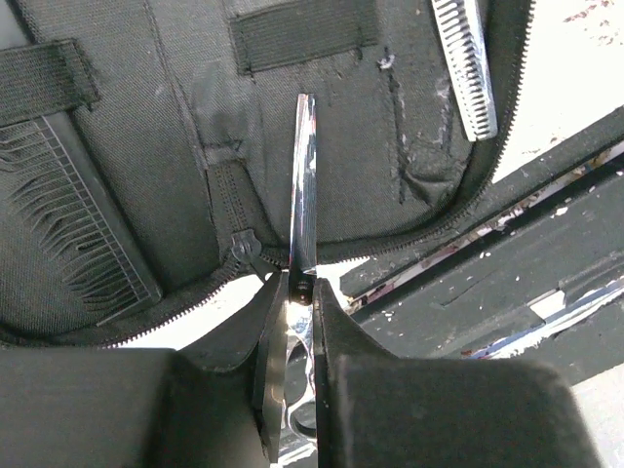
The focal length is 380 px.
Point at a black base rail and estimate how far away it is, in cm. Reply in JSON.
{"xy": [507, 282], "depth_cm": 18.2}
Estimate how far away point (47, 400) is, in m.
0.031
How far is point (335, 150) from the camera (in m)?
0.133
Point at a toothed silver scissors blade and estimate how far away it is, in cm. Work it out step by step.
Pixel: (466, 58)
Edges: (449, 71), (487, 65)
Span in pixels = √((487 − 449)² + (71 − 65)²) = 38 px
Actual span ≈ 1.2 cm
Distance = focal length × actual span ÷ span in pixels = 380 × 1.2 ÷ 38 = 12.0 cm
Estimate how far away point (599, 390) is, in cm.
22.8
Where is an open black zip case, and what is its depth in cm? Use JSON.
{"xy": [146, 117], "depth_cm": 11.8}
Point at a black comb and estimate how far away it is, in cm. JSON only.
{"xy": [78, 225], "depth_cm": 12.0}
